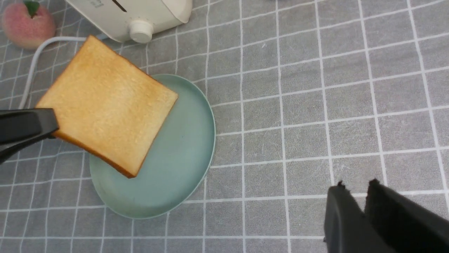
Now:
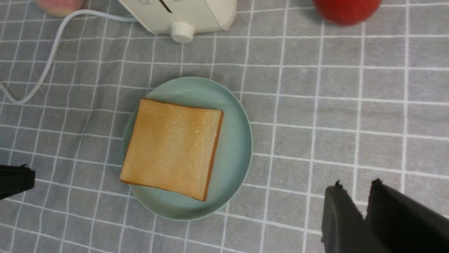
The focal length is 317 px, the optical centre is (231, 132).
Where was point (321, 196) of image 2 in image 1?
[296, 159]
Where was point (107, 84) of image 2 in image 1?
hidden
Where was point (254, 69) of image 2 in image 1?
[216, 55]
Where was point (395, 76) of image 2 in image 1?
[352, 29]
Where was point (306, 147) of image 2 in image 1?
[275, 115]
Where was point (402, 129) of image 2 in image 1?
[367, 75]
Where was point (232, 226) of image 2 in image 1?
[212, 212]
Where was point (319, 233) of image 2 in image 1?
[302, 199]
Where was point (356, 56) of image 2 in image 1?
[312, 19]
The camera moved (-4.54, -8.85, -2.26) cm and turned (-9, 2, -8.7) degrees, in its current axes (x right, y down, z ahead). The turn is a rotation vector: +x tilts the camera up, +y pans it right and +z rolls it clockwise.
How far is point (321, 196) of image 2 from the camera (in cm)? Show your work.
In image 1: (296, 159)
Lens distortion: small
Without the rotation = (296, 159) rotated by (9, -2, 8.7) degrees = (283, 118)
Parallax in y = 118 - 196 = -78 px
Pixels from centre = 118 - 132 = -14 px
Depth = (focal length * move down - pixels from centre * move ahead) / parallax = (317 * (-8.85) - (-14) * (-2.26)) / (-78) = (-2805.45 - 31.64) / (-78) = -2837.09 / (-78) = 36.4 cm
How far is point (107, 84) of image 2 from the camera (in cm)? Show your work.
In image 1: hidden, so can't triangulate
Depth by eye ~ 50.3 cm
